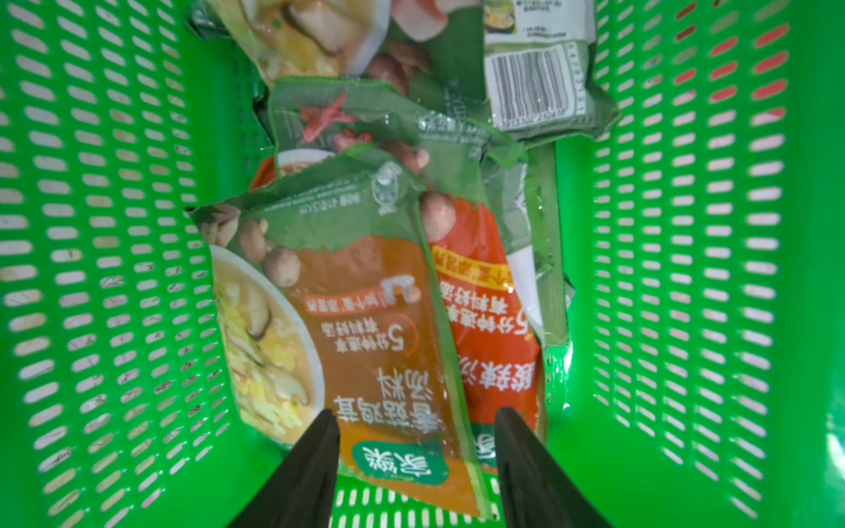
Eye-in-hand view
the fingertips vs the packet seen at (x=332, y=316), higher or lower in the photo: lower
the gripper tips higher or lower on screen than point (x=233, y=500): higher
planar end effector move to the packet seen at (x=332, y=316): left by 2.9 centimetres and up by 2.5 centimetres
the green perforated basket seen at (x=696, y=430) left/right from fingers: right by 10.9 centimetres
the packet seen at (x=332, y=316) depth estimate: 10.3 centimetres
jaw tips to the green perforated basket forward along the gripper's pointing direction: 1.2 centimetres
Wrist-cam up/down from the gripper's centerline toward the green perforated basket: down
